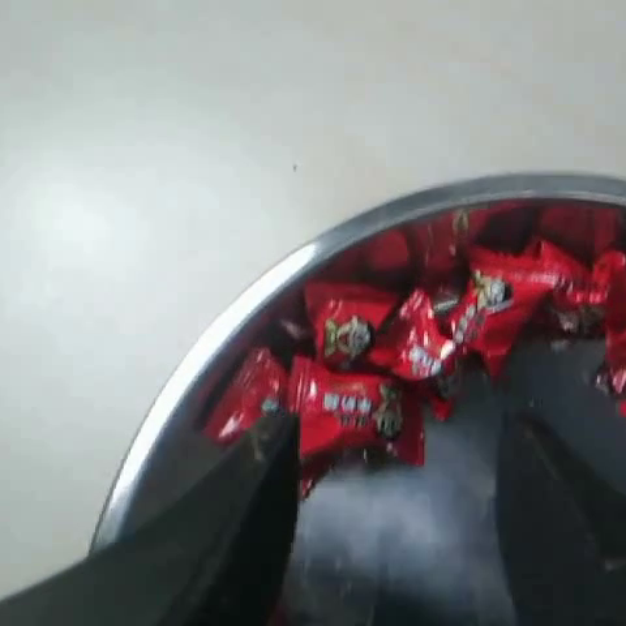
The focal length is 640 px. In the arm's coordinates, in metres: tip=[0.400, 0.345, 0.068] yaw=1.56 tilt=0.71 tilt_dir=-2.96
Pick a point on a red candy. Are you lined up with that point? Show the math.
Red candy: pixel (254, 394)
Spot straight below the gripper: (441, 478)
Error right in the image ~ -0.053 m
Error up in the image ~ 0.022 m
Image right, in the arm's axes = (cos(yaw), sin(yaw)) = (cos(1.56), sin(1.56)) = (0.011, 1.000)
Image up, in the arm's axes = (-sin(yaw), cos(yaw)) = (-1.000, 0.011)
Move = error right * image right + error up * image up = -0.053 * (0.011, 1.000) + 0.022 * (-1.000, 0.011) = (-0.023, -0.053) m
Target = tip + move = (0.400, 0.345) + (-0.023, -0.053) = (0.377, 0.292) m
Length of the move = sqrt((-0.023)**2 + (-0.053)**2) = 0.058 m
Lined up (within 0.02 m)? 0.058 >= 0.02, so no
